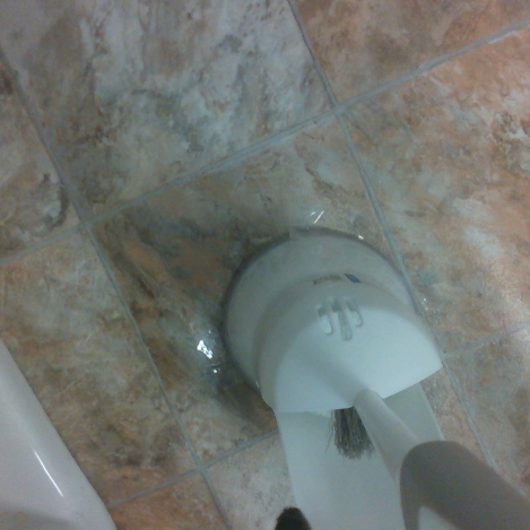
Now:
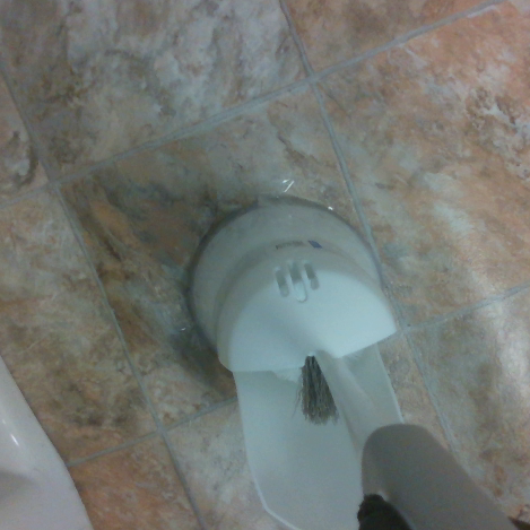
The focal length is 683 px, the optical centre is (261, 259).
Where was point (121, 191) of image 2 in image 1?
[152, 229]
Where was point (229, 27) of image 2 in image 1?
[254, 63]
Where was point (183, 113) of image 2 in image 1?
[211, 149]
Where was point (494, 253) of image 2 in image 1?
[527, 276]
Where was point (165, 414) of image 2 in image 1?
[204, 451]
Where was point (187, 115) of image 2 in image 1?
[214, 151]
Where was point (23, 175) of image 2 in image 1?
[54, 217]
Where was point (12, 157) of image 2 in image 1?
[44, 199]
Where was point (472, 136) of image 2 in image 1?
[500, 160]
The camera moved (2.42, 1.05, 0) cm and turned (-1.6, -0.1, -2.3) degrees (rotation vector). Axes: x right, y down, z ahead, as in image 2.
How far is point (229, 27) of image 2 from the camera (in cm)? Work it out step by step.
Match in image 1: (254, 63)
Lens distortion: small
With the camera's turn undone = (254, 63) rotated by (1.6, 0.1, 2.3) degrees = (263, 42)
Disparity in x = 263 - 229 = 34 px
Pixels from centre = 263 - 261 = 2 px
Depth = (focal length × move right - pixels from centre × move ahead) / disparity = (683 × 2.42 - 2 × 0) / 34 = (1652.86 - 0) / 34 = 1652.86 / 34 = 48.6 cm
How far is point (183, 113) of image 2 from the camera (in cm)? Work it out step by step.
Match in image 1: (211, 149)
Lens distortion: small
With the camera's turn undone = (211, 149) rotated by (1.6, 0.1, 2.3) degrees = (217, 127)
Disparity in x = 217 - 183 = 34 px
Pixels from centre = 217 - 261 = -44 px
Depth = (focal length × move right - pixels from centre × move ahead) / disparity = (683 × 2.42 - (-44) × 0) / 34 = (1652.86 - 0) / 34 = 1652.86 / 34 = 48.6 cm
